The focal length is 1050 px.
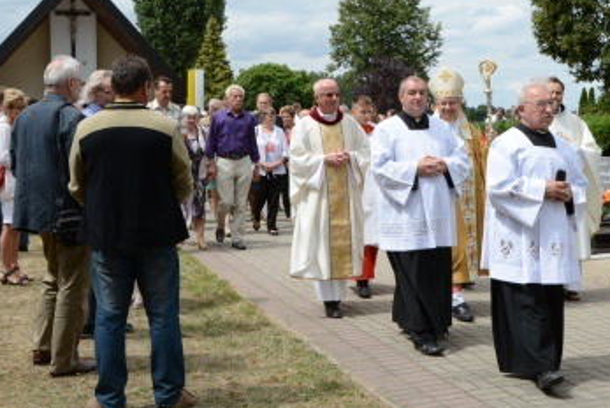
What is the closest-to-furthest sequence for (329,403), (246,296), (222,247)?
(329,403) → (246,296) → (222,247)

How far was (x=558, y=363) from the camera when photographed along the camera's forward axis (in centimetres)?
692

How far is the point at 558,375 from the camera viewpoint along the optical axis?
6807 mm

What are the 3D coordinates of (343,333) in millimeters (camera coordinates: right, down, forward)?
(330, 1095, 8981)

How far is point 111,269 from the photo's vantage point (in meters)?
6.40

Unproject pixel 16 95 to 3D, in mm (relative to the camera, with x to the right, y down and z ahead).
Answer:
(-2844, -1072, 10537)

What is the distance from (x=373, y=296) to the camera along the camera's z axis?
1097 centimetres

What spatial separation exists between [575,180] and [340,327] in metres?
2.77

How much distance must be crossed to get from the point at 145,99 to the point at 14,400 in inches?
83.5

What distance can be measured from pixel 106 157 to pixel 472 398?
276 cm

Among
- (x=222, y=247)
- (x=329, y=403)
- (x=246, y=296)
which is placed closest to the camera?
(x=329, y=403)

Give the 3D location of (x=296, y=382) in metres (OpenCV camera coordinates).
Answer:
(-0.06, 1.20, 7.19)

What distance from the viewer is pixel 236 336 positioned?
8.80 m

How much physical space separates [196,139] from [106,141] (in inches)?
347

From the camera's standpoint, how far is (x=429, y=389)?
23.0ft

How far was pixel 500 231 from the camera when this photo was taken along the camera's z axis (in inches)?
284

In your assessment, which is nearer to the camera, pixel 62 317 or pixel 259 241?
pixel 62 317

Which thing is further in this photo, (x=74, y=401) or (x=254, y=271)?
(x=254, y=271)

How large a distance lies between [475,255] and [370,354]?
2763 millimetres

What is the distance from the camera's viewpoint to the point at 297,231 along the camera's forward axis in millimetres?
10011

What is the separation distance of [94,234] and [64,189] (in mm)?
1089

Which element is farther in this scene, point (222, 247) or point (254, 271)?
point (222, 247)

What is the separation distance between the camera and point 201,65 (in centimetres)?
5791
